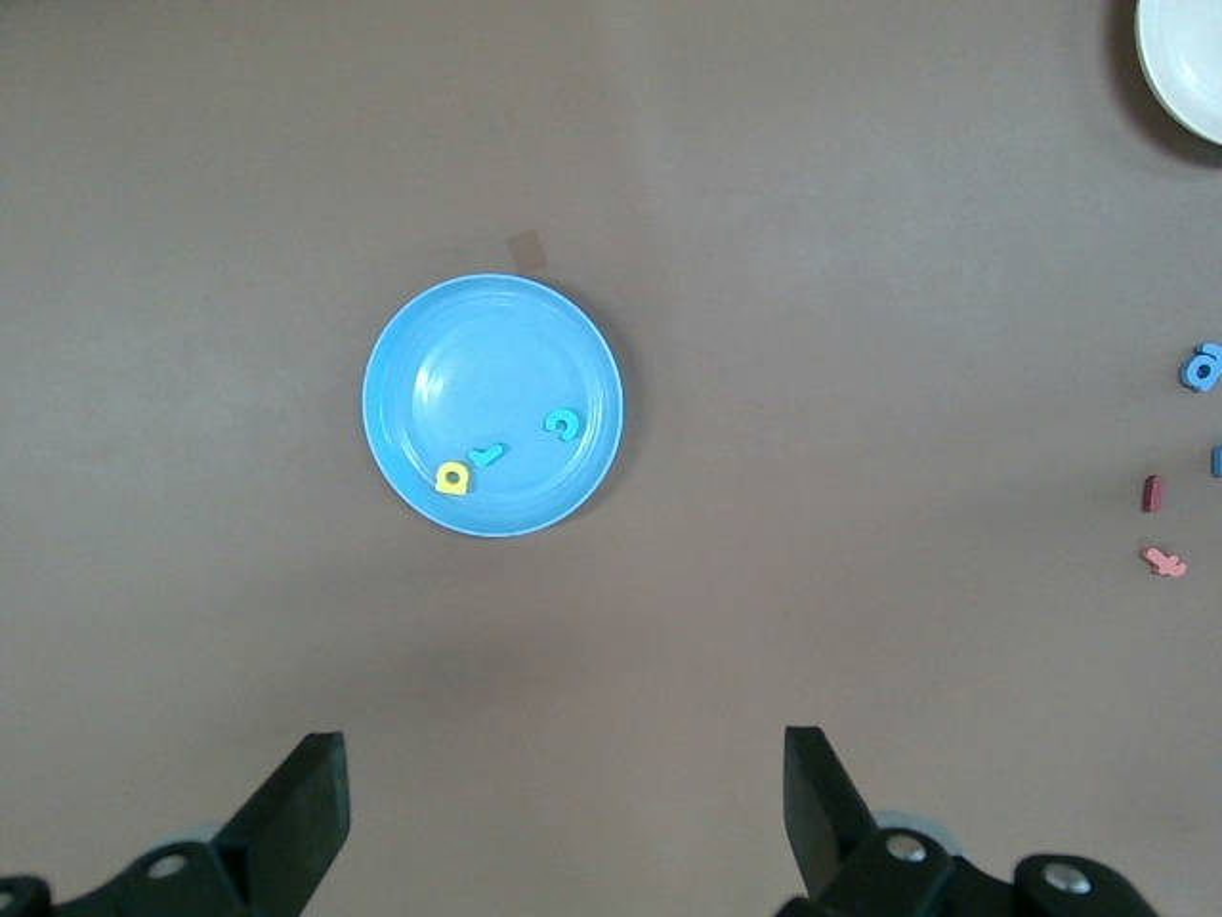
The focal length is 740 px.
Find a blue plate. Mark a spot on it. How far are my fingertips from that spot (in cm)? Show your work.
Where the fingertips would meet: pixel (570, 746), depth ~ 16.4 cm
Blue plate: pixel (489, 362), depth ~ 56.9 cm
Ahead = object depth - fingertip depth = 56.9 - 16.4 = 40.5 cm
Right of the fingertips ~ -8.7 cm
Down from the fingertips ~ -14.3 cm
Straight-line distance = sqrt(ahead**2 + right**2 + down**2) = sqrt(40.5**2 + (-8.7)**2 + (-14.3)**2) = 43.8 cm
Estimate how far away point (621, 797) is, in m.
0.62
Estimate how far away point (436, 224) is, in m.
0.56
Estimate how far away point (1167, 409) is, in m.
0.56
